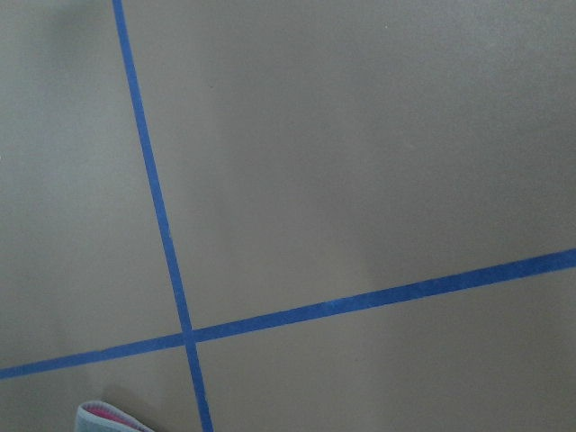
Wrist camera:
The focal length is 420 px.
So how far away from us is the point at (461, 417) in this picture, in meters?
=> 0.254 m
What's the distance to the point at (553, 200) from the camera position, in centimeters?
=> 23.8 cm
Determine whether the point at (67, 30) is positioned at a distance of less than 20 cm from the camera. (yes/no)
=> no
